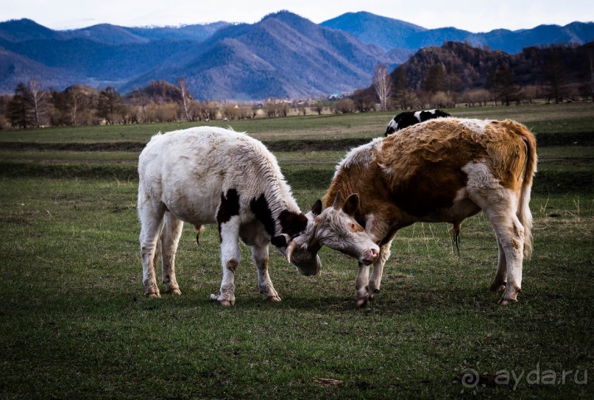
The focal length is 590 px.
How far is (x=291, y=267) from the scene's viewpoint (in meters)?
12.9

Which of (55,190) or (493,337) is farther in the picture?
(55,190)

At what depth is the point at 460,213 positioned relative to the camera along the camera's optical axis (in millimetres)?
9883

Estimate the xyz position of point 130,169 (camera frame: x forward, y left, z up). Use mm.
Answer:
(31203, 8815, 1638)

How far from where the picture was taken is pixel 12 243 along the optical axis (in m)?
15.8

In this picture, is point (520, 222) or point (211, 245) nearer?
point (520, 222)

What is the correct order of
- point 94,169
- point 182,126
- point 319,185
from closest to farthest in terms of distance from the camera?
1. point 319,185
2. point 94,169
3. point 182,126

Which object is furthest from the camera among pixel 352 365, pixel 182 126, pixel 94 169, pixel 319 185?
pixel 182 126

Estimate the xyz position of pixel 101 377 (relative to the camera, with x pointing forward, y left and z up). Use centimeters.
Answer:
(665, 220, -200)

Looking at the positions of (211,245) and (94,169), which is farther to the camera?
(94,169)

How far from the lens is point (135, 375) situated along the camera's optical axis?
6719mm

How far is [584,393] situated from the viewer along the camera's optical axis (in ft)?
19.5

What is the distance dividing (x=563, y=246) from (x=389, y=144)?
603 centimetres

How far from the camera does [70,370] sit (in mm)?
6840

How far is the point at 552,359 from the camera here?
22.2ft

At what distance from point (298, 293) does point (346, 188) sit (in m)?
2.14

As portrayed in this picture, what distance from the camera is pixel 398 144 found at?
10.1 meters

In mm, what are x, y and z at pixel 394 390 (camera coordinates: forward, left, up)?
(6168, -1018, -1989)

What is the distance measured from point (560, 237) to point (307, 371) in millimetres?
10238

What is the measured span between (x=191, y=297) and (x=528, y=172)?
20.5ft

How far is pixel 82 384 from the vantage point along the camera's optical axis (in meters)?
6.43

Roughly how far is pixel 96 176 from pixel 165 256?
21.3 meters

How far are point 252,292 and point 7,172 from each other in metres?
27.3
